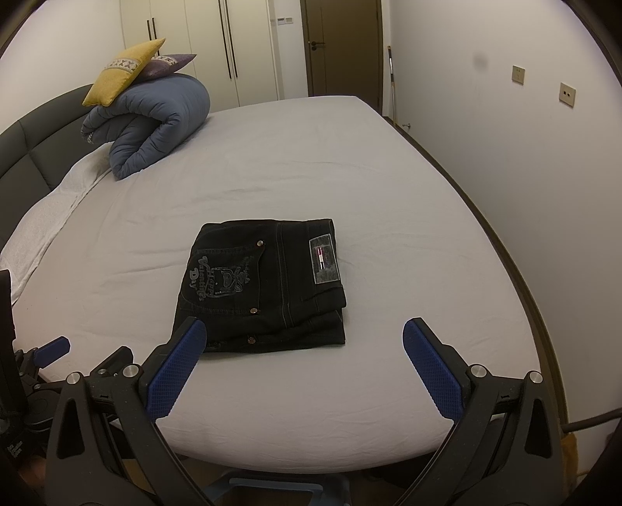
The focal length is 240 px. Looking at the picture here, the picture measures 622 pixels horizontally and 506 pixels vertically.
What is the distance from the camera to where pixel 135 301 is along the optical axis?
321 mm

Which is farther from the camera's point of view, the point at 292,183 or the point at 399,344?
the point at 292,183

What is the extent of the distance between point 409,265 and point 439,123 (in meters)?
1.92

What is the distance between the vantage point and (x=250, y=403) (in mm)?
222

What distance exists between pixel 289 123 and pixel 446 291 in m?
0.89

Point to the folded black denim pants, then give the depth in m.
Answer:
(264, 288), 0.318 m

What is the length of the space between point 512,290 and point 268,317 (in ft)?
1.28

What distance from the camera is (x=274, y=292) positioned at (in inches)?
12.23

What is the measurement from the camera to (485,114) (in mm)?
1038

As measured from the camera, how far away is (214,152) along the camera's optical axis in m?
0.75

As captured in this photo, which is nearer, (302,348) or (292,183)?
(302,348)

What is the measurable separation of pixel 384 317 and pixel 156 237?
46.4 centimetres

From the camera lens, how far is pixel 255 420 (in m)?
0.21

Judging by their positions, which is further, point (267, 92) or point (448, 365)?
point (267, 92)

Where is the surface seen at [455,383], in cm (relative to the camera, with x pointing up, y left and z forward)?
(-4.5, -5.0, 6.3)

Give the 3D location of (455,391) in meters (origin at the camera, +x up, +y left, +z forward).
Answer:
(-0.048, -0.050, 0.061)

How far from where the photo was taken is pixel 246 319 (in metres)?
0.29

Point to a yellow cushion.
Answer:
[124,72]

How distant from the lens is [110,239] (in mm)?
451

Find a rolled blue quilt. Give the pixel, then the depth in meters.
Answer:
(152, 125), 0.721 meters
